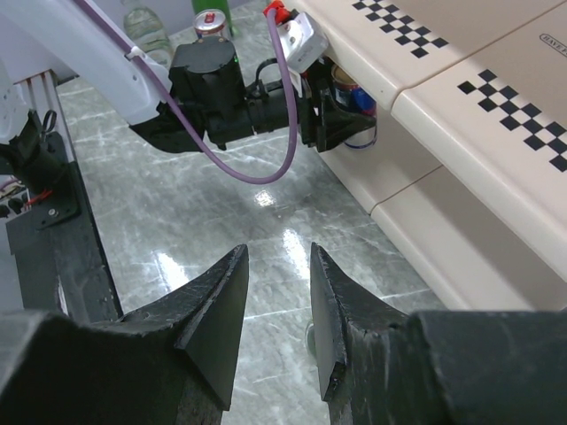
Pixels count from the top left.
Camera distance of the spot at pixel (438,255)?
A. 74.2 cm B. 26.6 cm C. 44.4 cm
C
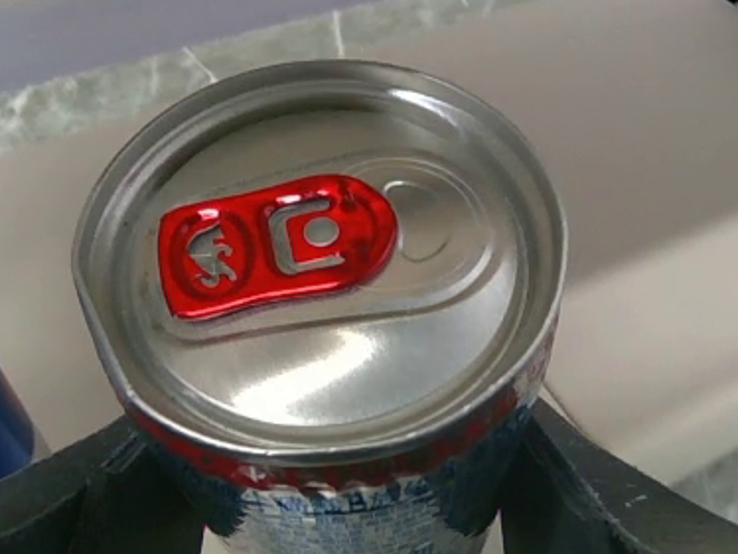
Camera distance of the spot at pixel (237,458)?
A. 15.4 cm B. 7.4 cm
B
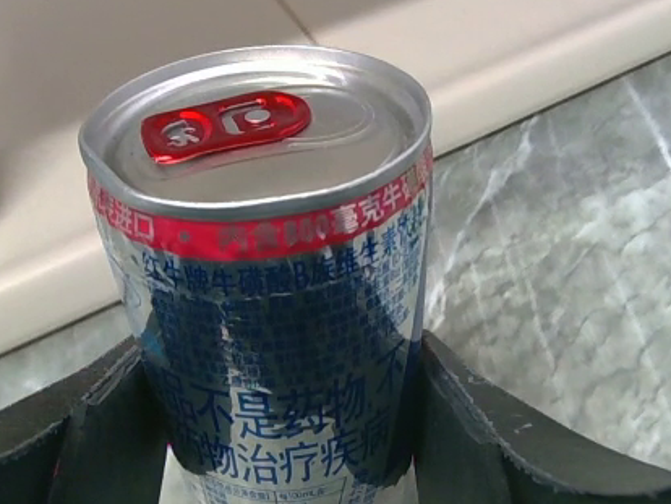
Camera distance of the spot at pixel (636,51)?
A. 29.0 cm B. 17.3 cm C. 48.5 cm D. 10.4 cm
A
